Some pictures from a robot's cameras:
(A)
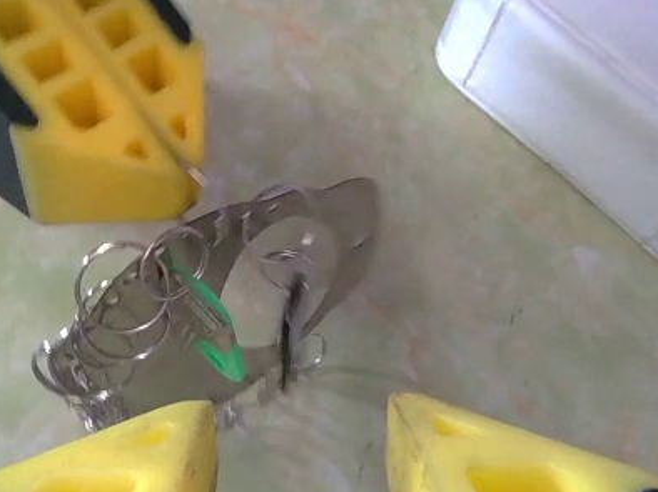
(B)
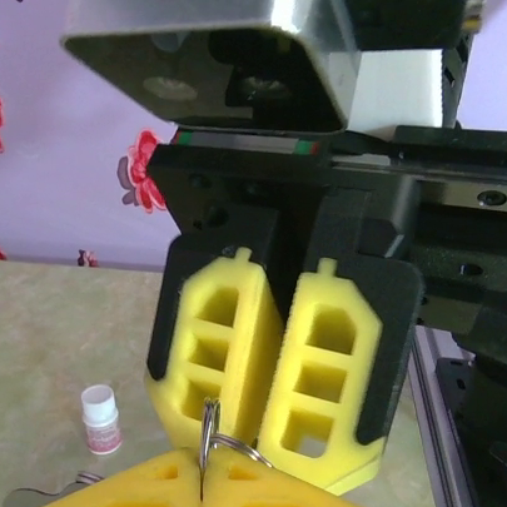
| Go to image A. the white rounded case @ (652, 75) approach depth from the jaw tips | 28.4 centimeters |
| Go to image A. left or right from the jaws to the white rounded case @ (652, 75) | right |
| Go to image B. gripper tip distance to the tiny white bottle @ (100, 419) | 30.6 centimeters |
